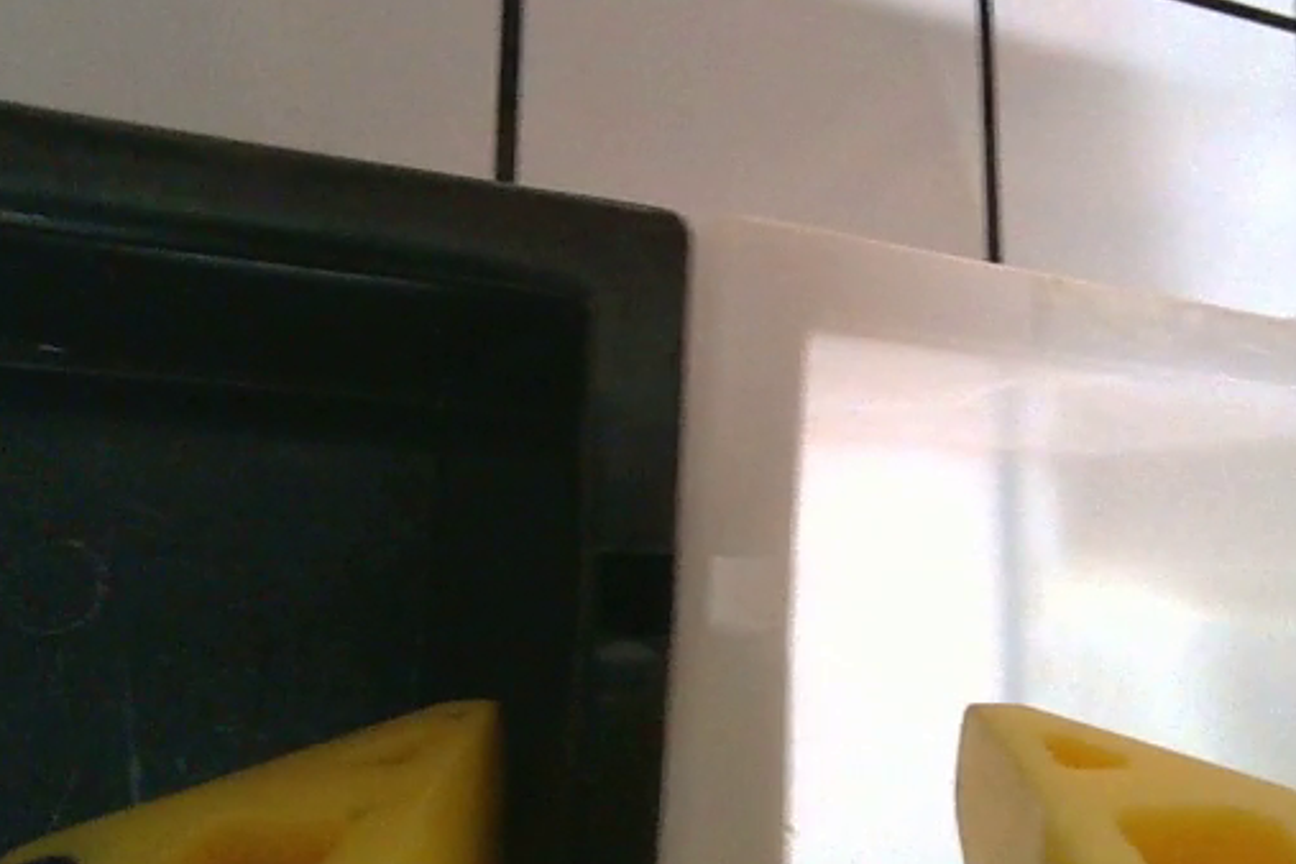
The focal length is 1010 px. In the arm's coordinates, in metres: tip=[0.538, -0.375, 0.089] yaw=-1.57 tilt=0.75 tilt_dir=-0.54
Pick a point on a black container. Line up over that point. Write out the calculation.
Black container: at (290, 446)
Spot straight below the gripper: (728, 749)
Error right in the image ~ -0.036 m
Error up in the image ~ 0.033 m
Image right, in the arm's axes = (cos(yaw), sin(yaw)) = (cos(-1.57), sin(-1.57)) = (0.001, -1.000)
Image up, in the arm's axes = (-sin(yaw), cos(yaw)) = (1.000, 0.001)
Move = error right * image right + error up * image up = -0.036 * (0.001, -1.000) + 0.033 * (1.000, 0.001) = (0.033, 0.036) m
New position = tip + move = (0.538, -0.375) + (0.033, 0.036) = (0.571, -0.339) m
Distance to move = sqrt(0.033**2 + 0.036**2) = 0.049 m
Lined up to begin with (within 0.02 m)? 0.049 >= 0.02, so no
